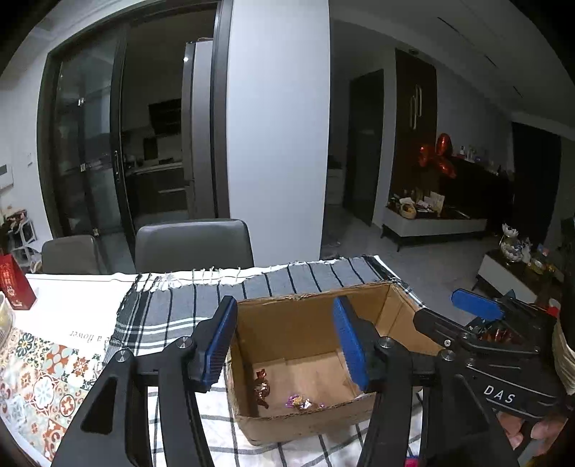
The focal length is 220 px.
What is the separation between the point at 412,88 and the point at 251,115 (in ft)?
6.576

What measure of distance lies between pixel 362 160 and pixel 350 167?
14.71 inches

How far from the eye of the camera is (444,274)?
175.4 centimetres

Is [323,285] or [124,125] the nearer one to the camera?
[323,285]

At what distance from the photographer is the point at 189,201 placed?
1.468m

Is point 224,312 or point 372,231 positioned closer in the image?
point 224,312

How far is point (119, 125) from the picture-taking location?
3.127ft

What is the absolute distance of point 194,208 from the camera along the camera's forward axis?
4.794ft

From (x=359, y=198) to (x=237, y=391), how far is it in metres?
3.132

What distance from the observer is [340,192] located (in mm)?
3432

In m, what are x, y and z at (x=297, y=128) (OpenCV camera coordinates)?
(0.069, -0.657, 1.130)

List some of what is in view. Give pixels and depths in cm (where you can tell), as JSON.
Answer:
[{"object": "pink wrapper", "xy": [412, 462]}, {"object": "red gift bag", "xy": [14, 284]}, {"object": "patterned mat", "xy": [43, 381]}, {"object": "open cardboard box", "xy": [395, 298], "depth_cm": 28.0}, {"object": "plaid cloth", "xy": [173, 316], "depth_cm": 41.1}]

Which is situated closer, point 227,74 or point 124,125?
point 227,74

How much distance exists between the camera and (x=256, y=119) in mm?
1066

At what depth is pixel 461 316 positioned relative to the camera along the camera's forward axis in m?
1.246

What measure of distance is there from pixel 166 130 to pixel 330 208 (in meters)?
2.835

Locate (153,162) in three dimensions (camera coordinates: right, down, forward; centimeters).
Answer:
(-210.4, -131.8, 291.8)

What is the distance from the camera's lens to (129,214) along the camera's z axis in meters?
1.238
